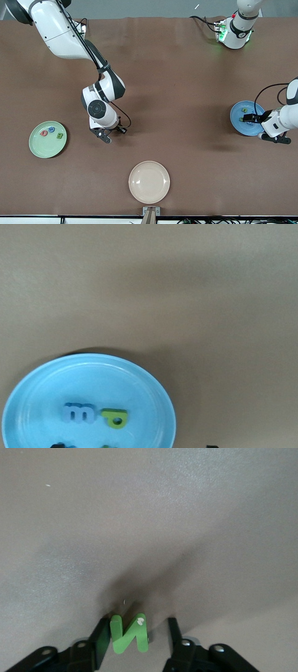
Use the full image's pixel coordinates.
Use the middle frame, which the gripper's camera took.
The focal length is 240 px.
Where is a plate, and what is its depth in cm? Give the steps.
Position in the image: (26, 403)
Edges: (2, 426), (175, 426)
Apparent size = 175 − 2 = 173 px
True size ≈ 19.7 cm
Depth = focal length × true size ÷ apparent size = 240 × 19.7 ÷ 173 = 27.3 cm
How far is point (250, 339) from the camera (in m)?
0.30
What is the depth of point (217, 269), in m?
0.27
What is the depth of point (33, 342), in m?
0.26
